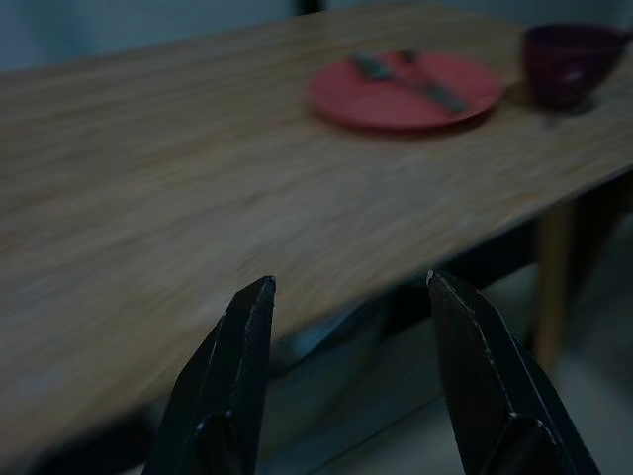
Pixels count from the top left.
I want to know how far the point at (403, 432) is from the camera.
roughly 83.9 cm
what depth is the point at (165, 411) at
roughly 6.7 cm
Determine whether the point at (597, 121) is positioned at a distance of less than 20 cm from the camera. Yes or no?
no
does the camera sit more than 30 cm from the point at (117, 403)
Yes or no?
no
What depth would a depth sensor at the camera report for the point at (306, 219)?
roughly 25.9 cm
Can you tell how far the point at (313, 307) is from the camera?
roughly 20.3 cm
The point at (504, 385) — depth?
roughly 6.9 cm
